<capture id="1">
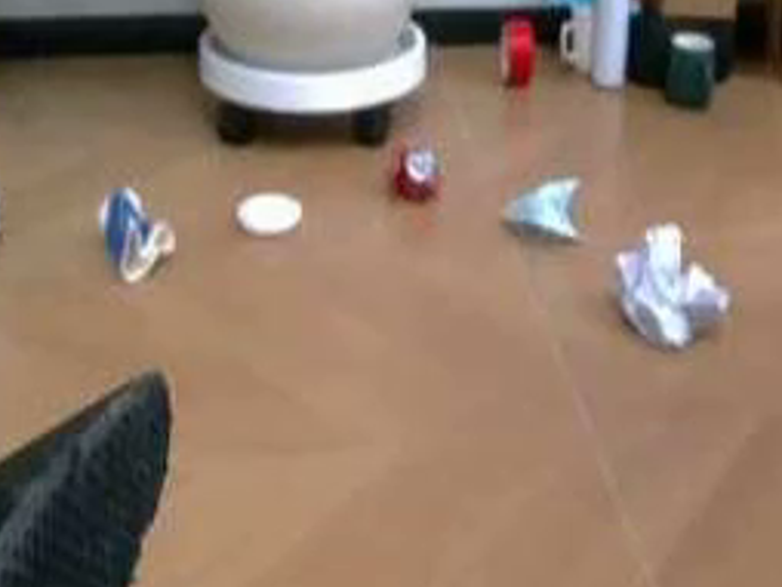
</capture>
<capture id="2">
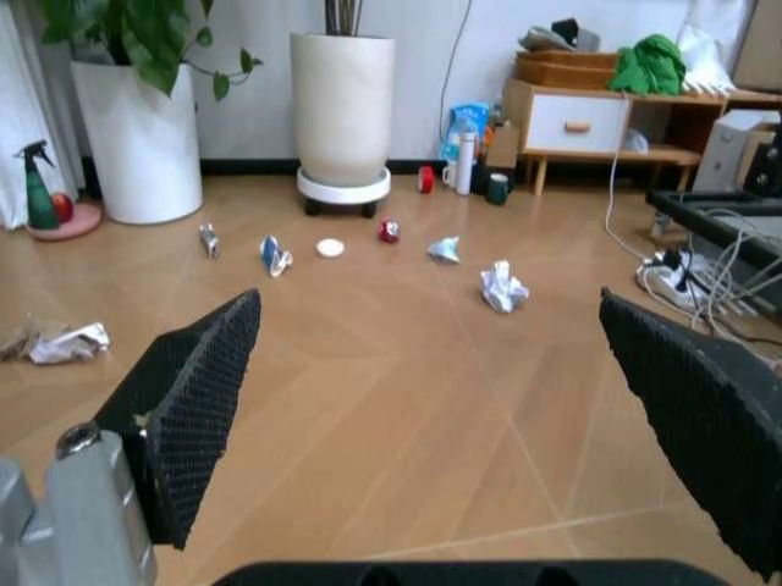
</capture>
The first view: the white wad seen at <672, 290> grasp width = 11 centimetres
